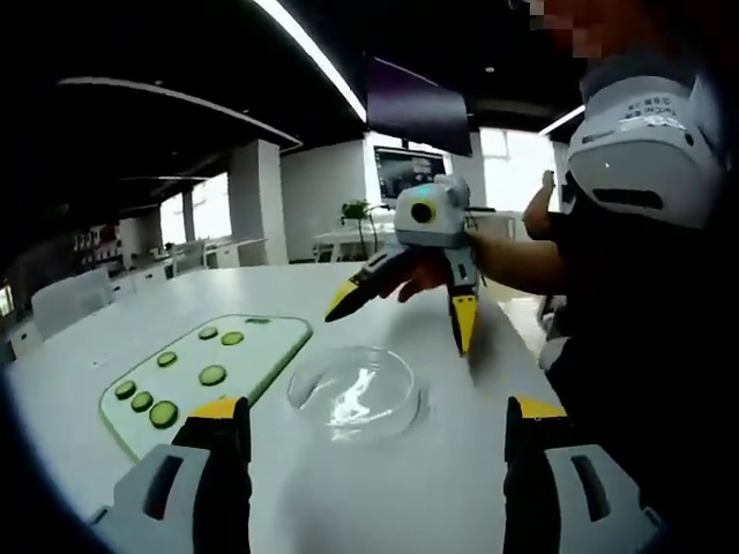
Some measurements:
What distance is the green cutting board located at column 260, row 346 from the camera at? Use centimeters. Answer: Maybe 26 cm.
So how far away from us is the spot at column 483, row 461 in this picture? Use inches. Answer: 4 in from the camera.
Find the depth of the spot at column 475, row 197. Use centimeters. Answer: 433 cm from the camera.
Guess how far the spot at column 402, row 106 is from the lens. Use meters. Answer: Looks like 0.73 m.
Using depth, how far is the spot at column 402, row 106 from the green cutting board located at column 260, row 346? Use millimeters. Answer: My estimate is 894 mm.
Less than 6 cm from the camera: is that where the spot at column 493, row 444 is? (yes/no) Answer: No
